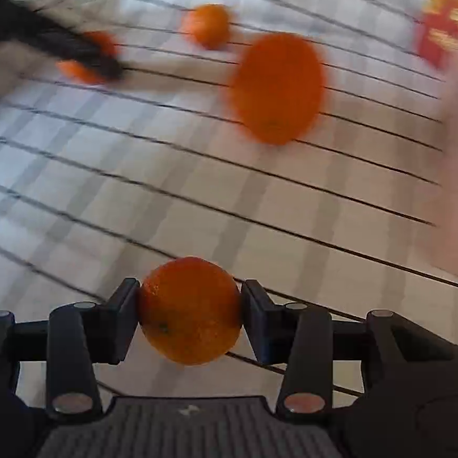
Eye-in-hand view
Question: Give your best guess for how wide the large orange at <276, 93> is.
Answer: about 6 cm

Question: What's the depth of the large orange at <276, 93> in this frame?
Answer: about 22 cm

